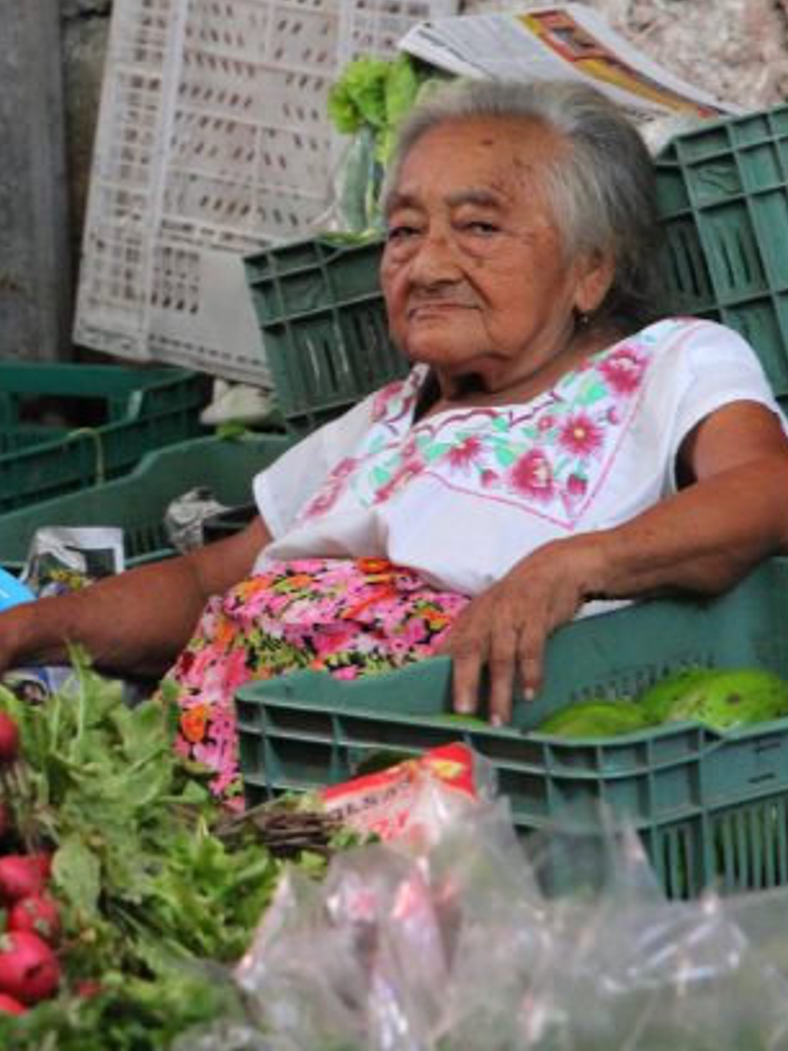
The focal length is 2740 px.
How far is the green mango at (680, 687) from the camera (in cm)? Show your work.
Endpoints: (651, 718), (706, 667)
Physical size ≈ 8.9 cm
Size in pixels = √((706 - 651)² + (718 - 667)²) = 75 px
Depth = focal length · physical size / size in pixels = 2740 · 8.9 / 75 = 325.1 cm
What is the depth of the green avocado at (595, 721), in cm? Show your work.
Endpoints: (536, 728), (653, 718)
Physical size ≈ 13.3 cm
Size in pixels = √((653 - 536)² + (728 - 718)²) = 117 px
Depth = focal length · physical size / size in pixels = 2740 · 13.3 / 117 = 311.5 cm
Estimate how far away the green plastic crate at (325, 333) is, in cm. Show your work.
Endpoints: (299, 241), (338, 414)
Physical size ≈ 28.2 cm
Size in pixels = √((338 - 299)² + (414 - 241)²) = 177 px
Depth = focal length · physical size / size in pixels = 2740 · 28.2 / 177 = 436.5 cm
